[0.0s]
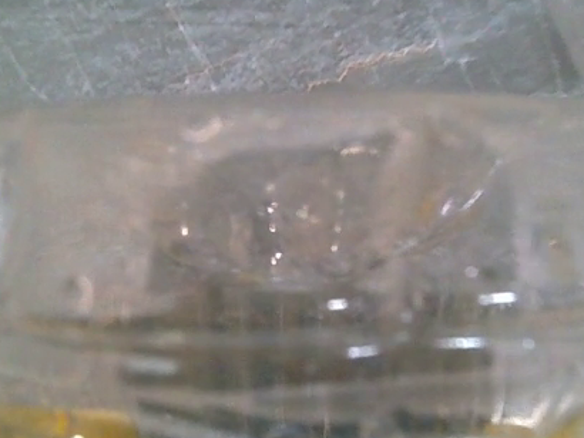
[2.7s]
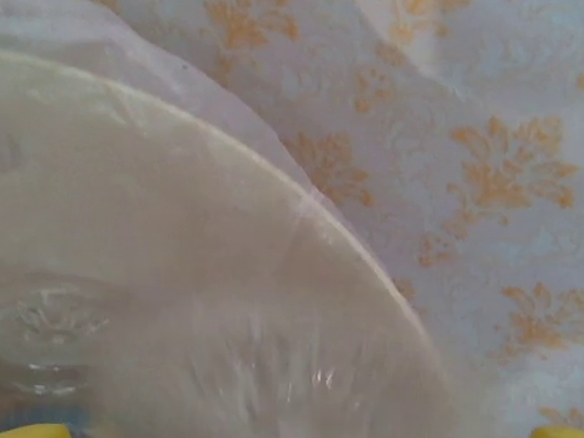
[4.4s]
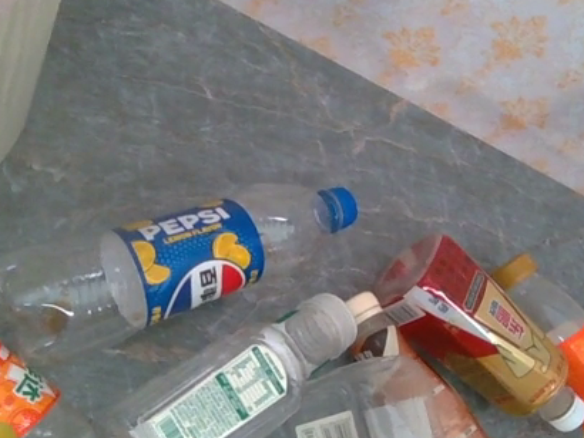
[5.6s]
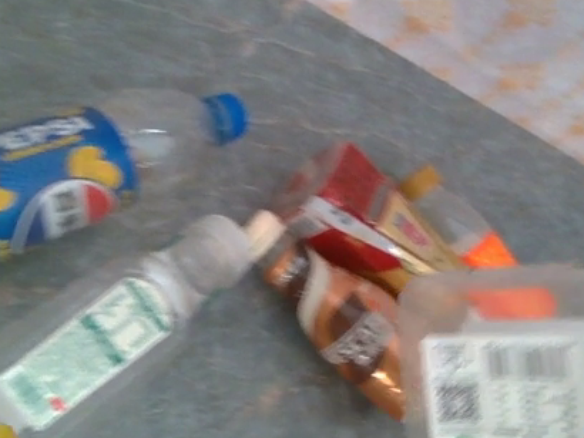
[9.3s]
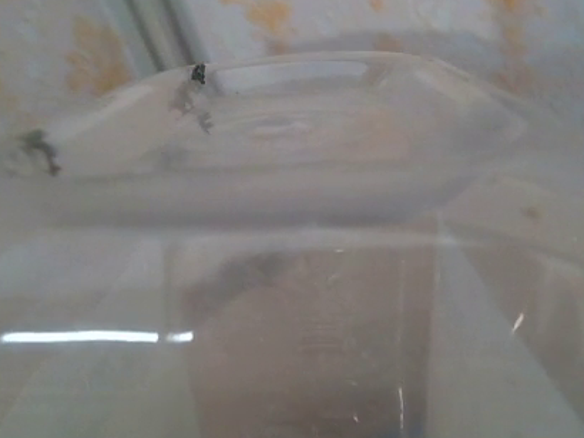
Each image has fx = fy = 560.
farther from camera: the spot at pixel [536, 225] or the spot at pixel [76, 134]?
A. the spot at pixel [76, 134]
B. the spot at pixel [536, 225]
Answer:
A. the spot at pixel [76, 134]
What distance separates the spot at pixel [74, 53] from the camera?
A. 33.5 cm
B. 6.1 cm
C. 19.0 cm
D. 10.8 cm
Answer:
A. 33.5 cm
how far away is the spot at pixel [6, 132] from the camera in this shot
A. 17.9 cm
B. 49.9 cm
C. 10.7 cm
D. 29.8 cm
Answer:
D. 29.8 cm
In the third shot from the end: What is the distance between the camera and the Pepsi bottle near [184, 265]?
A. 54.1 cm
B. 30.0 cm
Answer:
B. 30.0 cm
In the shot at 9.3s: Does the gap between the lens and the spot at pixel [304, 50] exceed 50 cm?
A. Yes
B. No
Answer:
B. No
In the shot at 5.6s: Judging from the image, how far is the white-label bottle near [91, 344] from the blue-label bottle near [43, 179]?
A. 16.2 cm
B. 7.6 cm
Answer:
B. 7.6 cm
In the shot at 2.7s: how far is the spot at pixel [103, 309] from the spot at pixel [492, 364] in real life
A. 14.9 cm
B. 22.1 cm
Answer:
B. 22.1 cm
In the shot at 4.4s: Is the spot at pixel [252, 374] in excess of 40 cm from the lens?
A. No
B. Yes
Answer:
A. No
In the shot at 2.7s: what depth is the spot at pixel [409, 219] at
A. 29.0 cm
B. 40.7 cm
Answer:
A. 29.0 cm
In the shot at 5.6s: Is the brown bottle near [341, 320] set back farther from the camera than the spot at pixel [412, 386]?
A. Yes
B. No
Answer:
A. Yes
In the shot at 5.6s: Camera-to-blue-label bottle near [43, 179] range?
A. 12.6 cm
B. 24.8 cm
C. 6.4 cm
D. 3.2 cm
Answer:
B. 24.8 cm
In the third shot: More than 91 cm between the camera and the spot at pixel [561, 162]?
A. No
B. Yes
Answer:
A. No
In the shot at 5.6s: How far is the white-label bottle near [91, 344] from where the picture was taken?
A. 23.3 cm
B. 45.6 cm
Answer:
A. 23.3 cm
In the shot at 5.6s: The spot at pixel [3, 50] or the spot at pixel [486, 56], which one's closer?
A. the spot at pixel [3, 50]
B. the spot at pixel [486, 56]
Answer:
A. the spot at pixel [3, 50]
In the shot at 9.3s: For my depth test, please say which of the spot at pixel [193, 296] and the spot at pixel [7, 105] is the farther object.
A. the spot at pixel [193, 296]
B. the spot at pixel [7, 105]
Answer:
B. the spot at pixel [7, 105]
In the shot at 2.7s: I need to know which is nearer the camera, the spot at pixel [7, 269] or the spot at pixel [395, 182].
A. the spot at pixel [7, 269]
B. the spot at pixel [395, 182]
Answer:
A. the spot at pixel [7, 269]
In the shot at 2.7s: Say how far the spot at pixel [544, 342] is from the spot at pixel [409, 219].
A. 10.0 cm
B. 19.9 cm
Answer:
A. 10.0 cm
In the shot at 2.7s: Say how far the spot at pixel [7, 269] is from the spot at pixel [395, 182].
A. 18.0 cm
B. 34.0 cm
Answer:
A. 18.0 cm
